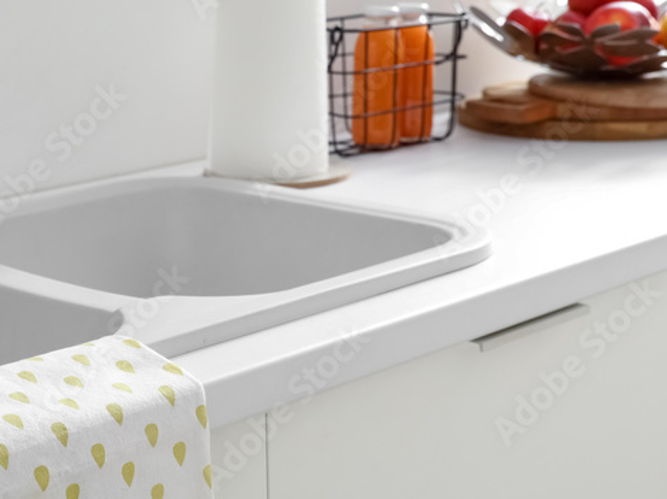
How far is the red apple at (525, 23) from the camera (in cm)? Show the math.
Edge pixels: (509, 13), (543, 29)
Real span ≈ 5.3 cm
Span in the image = √((543 - 509)² + (29 - 13)²) = 38 px
Focal length ≈ 1340 px
Distance from the camera = focal length · real span / span in the image = 1340 · 5.3 / 38 = 186.9 cm
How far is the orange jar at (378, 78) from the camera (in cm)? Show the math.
Edge pixels: (376, 7), (373, 148)
Real span ≈ 18.2 cm
Span in the image = √((376 - 373)² + (148 - 7)²) = 141 px
Distance from the camera = focal length · real span / span in the image = 1340 · 18.2 / 141 = 173.0 cm
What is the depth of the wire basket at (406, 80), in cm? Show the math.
Edge pixels: (391, 7), (391, 149)
Real span ≈ 18.4 cm
Span in the image = 149 - 7 = 142 px
Distance from the camera = focal length · real span / span in the image = 1340 · 18.4 / 142 = 173.6 cm
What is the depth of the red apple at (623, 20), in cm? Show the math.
Edge pixels: (583, 27), (654, 18)
Real span ≈ 9.6 cm
Span in the image = √((654 - 583)² + (27 - 18)²) = 72 px
Distance from the camera = focal length · real span / span in the image = 1340 · 9.6 / 72 = 178.7 cm
